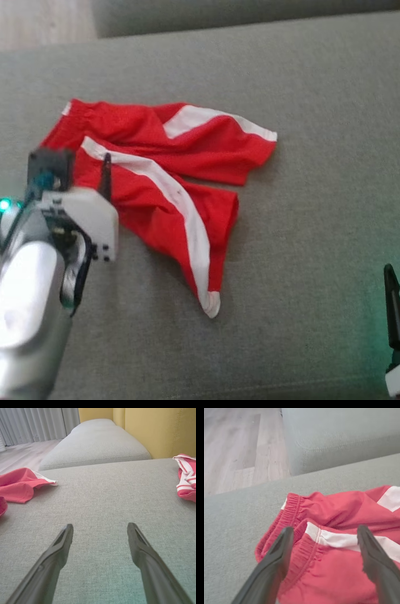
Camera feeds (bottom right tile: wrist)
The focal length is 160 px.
[request] How much extra depth does the spot at pixel <297, 423> have over the grey ottoman at <351, 425>, in m? Roughly is fine. Digits only.
[reply] 0.12
[request] The spot at pixel <236, 470> and the spot at pixel <237, 577>: which is further from the camera?
[reply] spot at pixel <236, 470>
[request] Which is closer to where the photo was taken from, the spot at pixel <298, 566> or the spot at pixel <232, 411>?
[reply] spot at pixel <298, 566>
[request] For the spot at pixel <385, 453> and the spot at pixel <253, 537>, whose distance to the camera is larger?
[reply] spot at pixel <385, 453>
